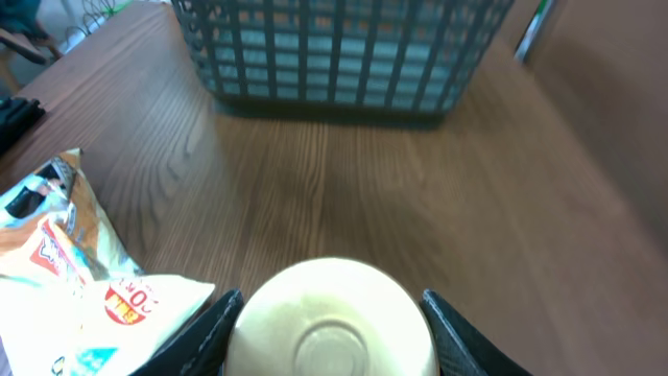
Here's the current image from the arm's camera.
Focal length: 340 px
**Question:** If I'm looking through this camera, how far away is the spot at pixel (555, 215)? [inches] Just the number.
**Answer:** 15.6

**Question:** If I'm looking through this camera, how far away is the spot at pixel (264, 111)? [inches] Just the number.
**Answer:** 18.1

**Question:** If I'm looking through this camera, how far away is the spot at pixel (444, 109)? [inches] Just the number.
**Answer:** 17.4

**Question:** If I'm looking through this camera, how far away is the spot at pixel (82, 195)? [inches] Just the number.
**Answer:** 10.9

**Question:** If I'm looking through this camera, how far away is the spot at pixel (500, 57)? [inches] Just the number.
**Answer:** 27.3

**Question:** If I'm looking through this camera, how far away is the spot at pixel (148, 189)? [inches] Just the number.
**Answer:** 14.4

